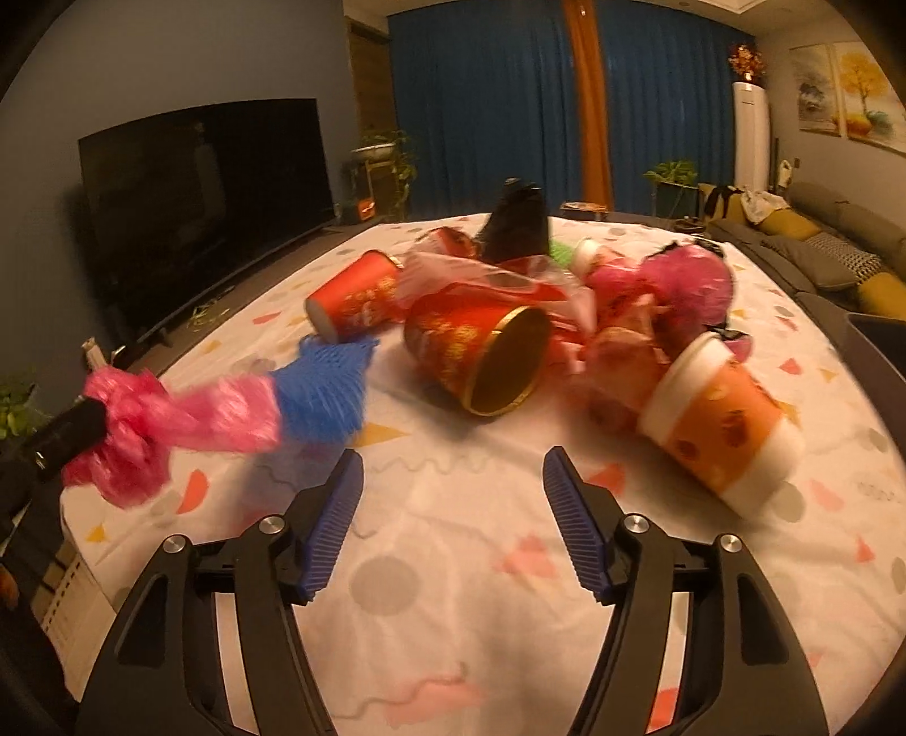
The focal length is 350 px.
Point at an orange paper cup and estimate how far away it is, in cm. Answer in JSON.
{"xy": [482, 346], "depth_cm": 18.8}
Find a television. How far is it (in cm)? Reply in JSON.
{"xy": [196, 192], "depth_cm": 103.0}
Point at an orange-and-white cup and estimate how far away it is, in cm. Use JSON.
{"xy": [709, 412], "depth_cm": 12.8}
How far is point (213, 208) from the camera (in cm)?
113.7
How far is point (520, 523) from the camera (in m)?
0.155
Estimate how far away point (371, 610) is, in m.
0.124
